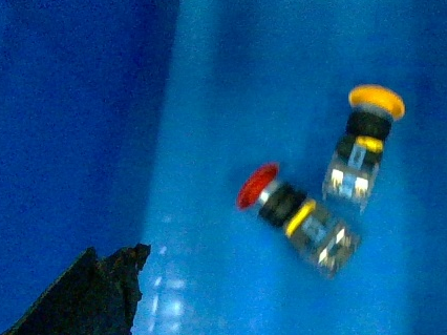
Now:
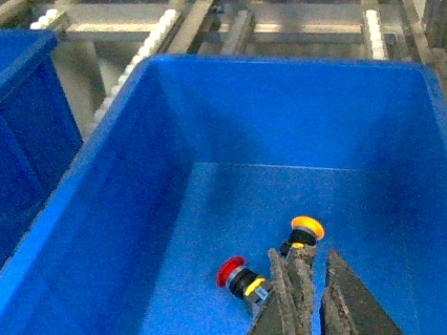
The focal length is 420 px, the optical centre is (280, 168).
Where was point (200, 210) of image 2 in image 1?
[200, 79]
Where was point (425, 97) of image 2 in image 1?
out of view
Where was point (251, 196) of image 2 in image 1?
[278, 49]
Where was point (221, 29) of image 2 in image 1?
out of view
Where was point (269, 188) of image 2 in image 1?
[305, 32]
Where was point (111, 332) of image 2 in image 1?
hidden
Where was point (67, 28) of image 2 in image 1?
out of view
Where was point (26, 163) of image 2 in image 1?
out of view
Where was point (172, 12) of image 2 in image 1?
out of view
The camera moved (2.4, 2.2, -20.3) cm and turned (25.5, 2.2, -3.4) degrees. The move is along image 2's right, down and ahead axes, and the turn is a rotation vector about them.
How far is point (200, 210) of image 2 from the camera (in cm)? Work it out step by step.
Match in image 1: (200, 79)
Lens distortion: small
With the camera's turn undone = (200, 79) rotated by (-25.5, -2.2, 3.4) degrees = (182, 264)
Shift in y = 264 - 210 = 54 px
Pixels from centre = 264 - 168 = 96 px
Depth = (focal length * move down - pixels from centre * move ahead) / shift = (420 * 2.2 - 96 * (-20.3)) / 54 = (924 - (-1948.8)) / 54 = 2872.8 / 54 = 53.2 cm
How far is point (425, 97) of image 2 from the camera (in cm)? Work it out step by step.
Match in image 1: out of view, so can't triangulate
Depth ≈ 46.2 cm
